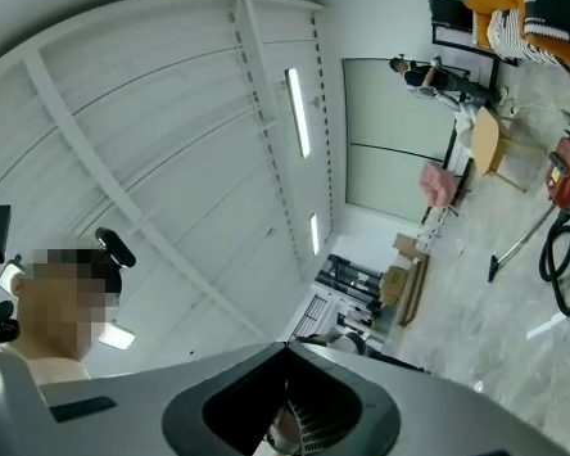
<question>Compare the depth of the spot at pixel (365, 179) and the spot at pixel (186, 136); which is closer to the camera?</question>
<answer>the spot at pixel (186, 136)</answer>
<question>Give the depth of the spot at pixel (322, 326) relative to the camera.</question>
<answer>8.24 metres</answer>
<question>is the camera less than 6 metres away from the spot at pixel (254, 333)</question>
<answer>yes</answer>
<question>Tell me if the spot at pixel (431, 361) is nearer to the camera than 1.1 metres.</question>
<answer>no</answer>
